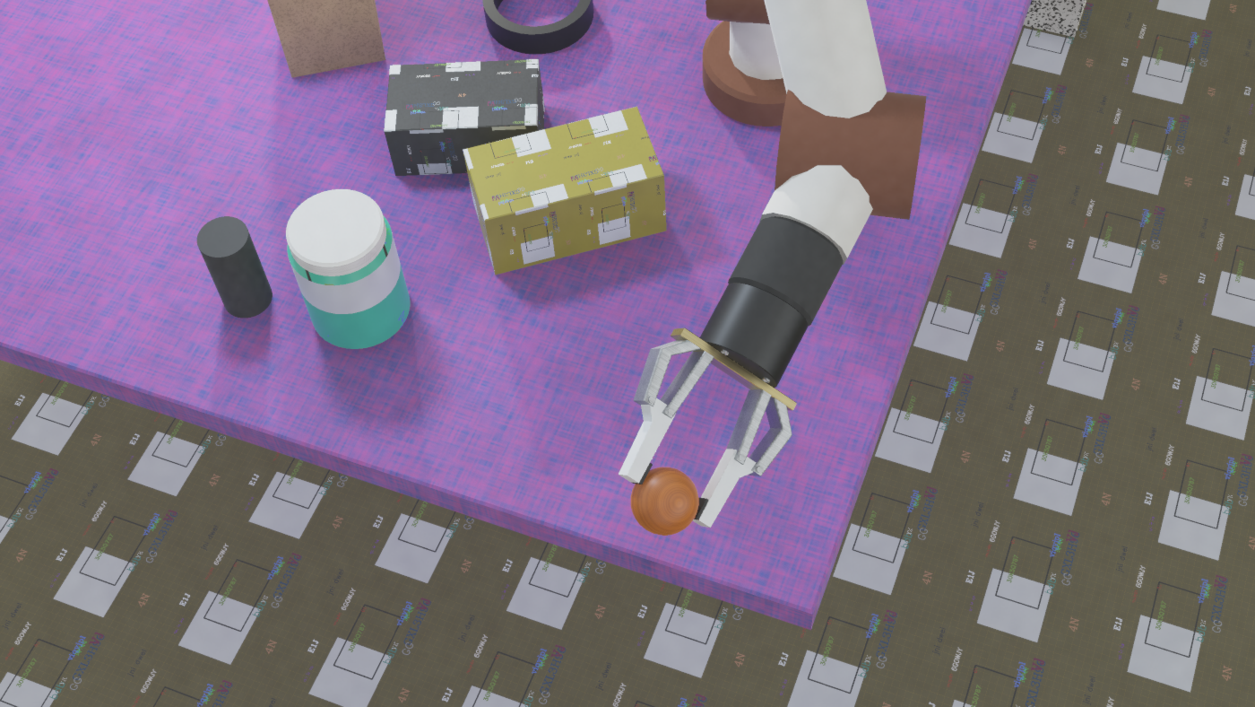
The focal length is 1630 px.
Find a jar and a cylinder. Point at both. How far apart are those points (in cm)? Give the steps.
Jar: at (348, 268), depth: about 115.0 cm
Cylinder: at (235, 266), depth: about 120.2 cm
Offset across the image: about 9.3 cm
Depth offset = 120.2 - 115.0 = 5.2 cm
Total distance = sqrt(offset across the image^2 + depth offset^2) = sqrt(9.3^2 + 5.2^2) = 10.7 cm
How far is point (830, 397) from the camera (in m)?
1.191
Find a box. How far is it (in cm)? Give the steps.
Position in the image: (566, 189)
Opposite edges: (476, 213), (660, 165)
Apparent size = sqrt((660 - 476)^2 + (213 - 165)^2) = 190 px
True size: about 14.3 cm
Depth = focal length * true size / apparent size = 1630 * 14.3 / 190 = 122.7 cm
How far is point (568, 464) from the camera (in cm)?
117.0
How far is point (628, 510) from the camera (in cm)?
114.7
